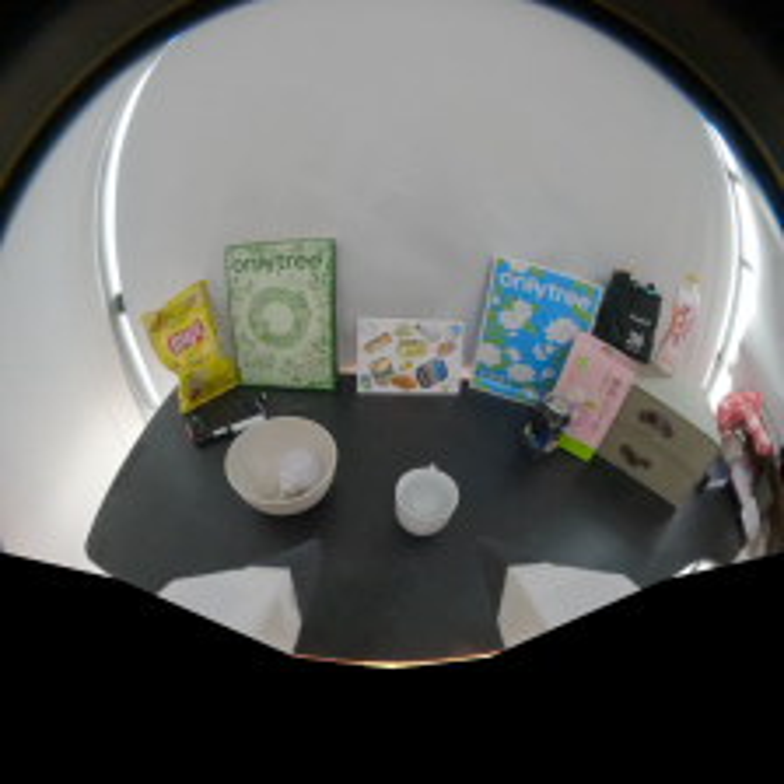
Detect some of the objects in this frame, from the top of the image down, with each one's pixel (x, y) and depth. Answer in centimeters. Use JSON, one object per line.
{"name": "green onlytree box", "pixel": [281, 295], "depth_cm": 49.9}
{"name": "black pouch", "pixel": [628, 316], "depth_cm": 44.7}
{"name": "blue onlytree box", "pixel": [530, 323], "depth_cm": 51.1}
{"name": "yellow snack bag", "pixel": [183, 337], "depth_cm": 48.4}
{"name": "white illustrated card", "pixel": [393, 355], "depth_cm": 58.5}
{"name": "pink box", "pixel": [596, 376], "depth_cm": 43.6}
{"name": "white bowl", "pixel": [250, 463], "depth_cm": 39.6}
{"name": "white ball", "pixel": [299, 470], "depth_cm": 40.0}
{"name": "white cup", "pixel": [425, 498], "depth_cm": 38.9}

